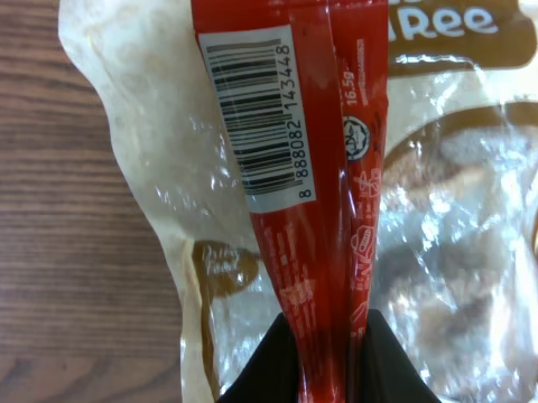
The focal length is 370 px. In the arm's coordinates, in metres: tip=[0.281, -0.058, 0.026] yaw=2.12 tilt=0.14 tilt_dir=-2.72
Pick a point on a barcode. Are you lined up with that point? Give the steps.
Barcode: pixel (249, 56)
Spot straight below the gripper: (318, 331)
Error right in the image ≈ -0.012 m
Error up in the image ≈ 0.066 m
Image right, in the arm's axes = (cos(yaw), sin(yaw)) = (cos(2.12), sin(2.12)) = (-0.522, 0.853)
Image up, in the arm's axes = (-sin(yaw), cos(yaw)) = (-0.853, -0.522)
Move = error right · image right + error up · image up = -0.012 · (-0.522, 0.853) + 0.066 · (-0.853, -0.522) = (-0.050, -0.045) m
Goal = tip + move = (0.281, -0.058) + (-0.050, -0.045) = (0.231, -0.103) m
Length of the move = √((-0.050)² + (-0.045)²) = 0.067 m
Lined up (within 0.02 m)? 0.067 ≥ 0.02, so no
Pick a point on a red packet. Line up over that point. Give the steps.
Red packet: pixel (265, 38)
Spot straight below the gripper: (318, 331)
Error right in the image ≈ -0.009 m
Error up in the image ≈ 0.069 m
Image right, in the arm's axes = (cos(yaw), sin(yaw)) = (cos(2.12), sin(2.12)) = (-0.522, 0.853)
Image up, in the arm's axes = (-sin(yaw), cos(yaw)) = (-0.853, -0.522)
Move = error right · image right + error up · image up = -0.009 · (-0.522, 0.853) + 0.069 · (-0.853, -0.522) = (-0.054, -0.044) m
Goal = tip + move = (0.281, -0.058) + (-0.054, -0.044) = (0.227, -0.102) m
Length of the move = √((-0.054)² + (-0.044)²) = 0.070 m
Lined up already (within 0.02 m)? 0.070 ≥ 0.02, so no
